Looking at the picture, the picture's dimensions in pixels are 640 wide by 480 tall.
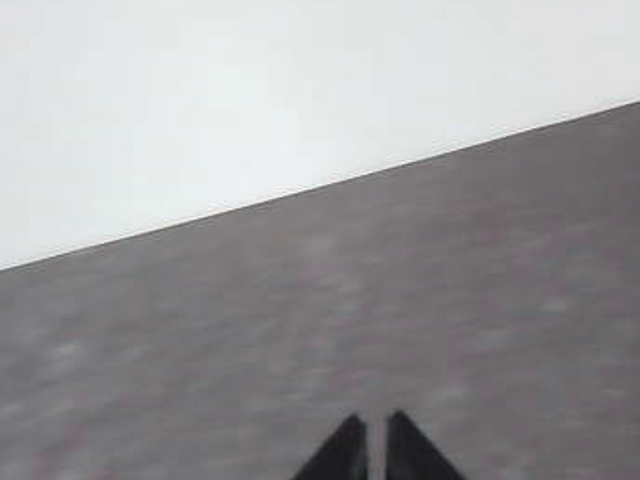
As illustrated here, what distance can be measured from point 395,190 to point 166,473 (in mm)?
334

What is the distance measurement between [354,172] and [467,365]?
1.108ft

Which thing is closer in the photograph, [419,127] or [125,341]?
[125,341]

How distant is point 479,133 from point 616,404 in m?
0.374

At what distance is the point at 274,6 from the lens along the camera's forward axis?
0.725 metres

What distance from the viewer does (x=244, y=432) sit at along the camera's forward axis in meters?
0.509

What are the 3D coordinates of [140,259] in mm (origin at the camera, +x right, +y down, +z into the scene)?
(-171, 19, 817)

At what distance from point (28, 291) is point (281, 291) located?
32.6cm

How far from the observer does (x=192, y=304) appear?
68.8cm

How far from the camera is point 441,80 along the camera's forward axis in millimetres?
722

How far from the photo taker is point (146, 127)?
812mm

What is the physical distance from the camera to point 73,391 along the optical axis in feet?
2.084

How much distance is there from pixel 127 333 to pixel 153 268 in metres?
0.110

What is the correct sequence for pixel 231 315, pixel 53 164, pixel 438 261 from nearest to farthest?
pixel 438 261, pixel 231 315, pixel 53 164

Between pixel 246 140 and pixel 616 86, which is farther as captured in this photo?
pixel 246 140

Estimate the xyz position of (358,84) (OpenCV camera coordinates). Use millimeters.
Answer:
(34, -138, 742)

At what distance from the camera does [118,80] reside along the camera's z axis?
79.4 cm

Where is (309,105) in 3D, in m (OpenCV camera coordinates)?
(-0.009, -0.123, 0.762)

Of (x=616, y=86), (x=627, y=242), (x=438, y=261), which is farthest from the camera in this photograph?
(x=616, y=86)

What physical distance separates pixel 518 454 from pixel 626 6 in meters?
0.413

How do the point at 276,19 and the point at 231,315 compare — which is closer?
the point at 231,315

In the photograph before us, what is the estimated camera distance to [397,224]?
676 millimetres

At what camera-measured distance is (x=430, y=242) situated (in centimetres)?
62.9
